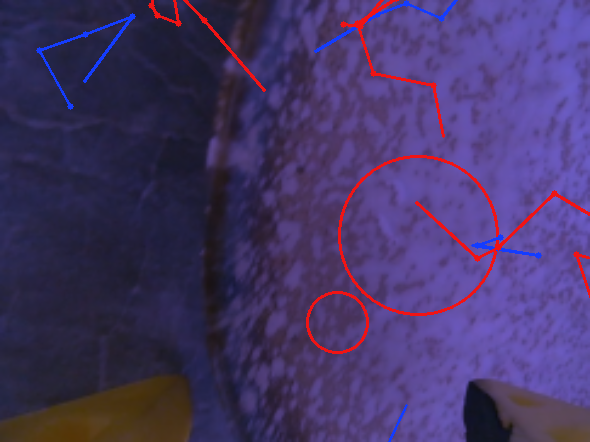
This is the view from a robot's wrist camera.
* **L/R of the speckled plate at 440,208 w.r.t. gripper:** right
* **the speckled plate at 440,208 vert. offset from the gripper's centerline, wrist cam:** up by 1.6 inches
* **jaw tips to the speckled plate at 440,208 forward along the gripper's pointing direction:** 0.8 inches
